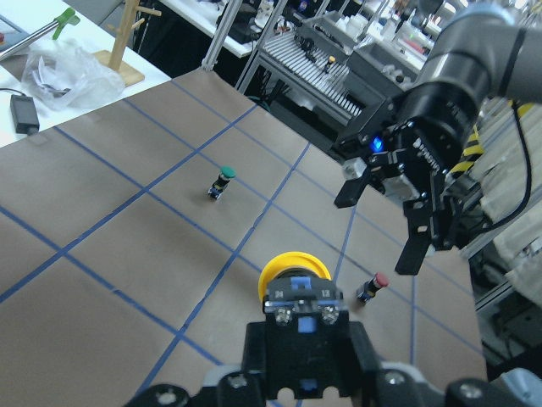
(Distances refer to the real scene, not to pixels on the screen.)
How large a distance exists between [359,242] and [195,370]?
2.038 ft

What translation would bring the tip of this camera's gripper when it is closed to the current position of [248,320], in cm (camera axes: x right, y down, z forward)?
(-5.8, 15.6, 56.8)

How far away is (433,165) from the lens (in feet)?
1.178

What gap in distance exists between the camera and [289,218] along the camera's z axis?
39.93 inches

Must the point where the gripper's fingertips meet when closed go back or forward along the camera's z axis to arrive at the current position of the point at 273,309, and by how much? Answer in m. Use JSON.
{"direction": "back", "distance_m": 0.019}

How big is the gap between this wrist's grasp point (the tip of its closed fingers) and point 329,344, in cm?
2.4

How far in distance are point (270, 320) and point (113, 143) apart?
803mm

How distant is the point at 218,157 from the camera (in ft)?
3.321

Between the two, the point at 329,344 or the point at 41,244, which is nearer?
the point at 329,344

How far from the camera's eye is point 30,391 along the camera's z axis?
486 mm

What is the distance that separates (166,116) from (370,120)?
0.767m

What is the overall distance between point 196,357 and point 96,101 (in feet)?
2.404

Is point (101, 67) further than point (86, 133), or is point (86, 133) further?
point (101, 67)

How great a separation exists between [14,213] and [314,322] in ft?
2.111

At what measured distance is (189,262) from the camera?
744mm

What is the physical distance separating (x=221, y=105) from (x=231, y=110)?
37 mm

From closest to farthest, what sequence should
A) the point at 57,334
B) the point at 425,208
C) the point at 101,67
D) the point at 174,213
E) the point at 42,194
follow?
1. the point at 425,208
2. the point at 57,334
3. the point at 42,194
4. the point at 174,213
5. the point at 101,67

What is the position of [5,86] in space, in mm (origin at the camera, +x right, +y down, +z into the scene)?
(-606, -269, 884)

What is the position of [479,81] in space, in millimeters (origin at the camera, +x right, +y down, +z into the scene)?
(202, -121, 384)

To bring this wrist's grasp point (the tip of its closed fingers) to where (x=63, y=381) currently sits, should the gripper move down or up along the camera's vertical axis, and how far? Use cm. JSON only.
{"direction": "down", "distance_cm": 17.3}

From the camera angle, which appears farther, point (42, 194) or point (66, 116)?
point (66, 116)

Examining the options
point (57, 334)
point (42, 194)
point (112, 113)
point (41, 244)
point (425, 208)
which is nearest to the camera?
point (425, 208)

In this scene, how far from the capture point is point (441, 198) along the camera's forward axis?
0.363 metres

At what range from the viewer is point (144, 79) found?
1.246 metres

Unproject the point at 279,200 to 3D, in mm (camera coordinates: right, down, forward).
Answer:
(15, -12, 1036)

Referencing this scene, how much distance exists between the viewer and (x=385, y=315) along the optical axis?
2.965 feet

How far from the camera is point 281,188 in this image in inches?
42.34
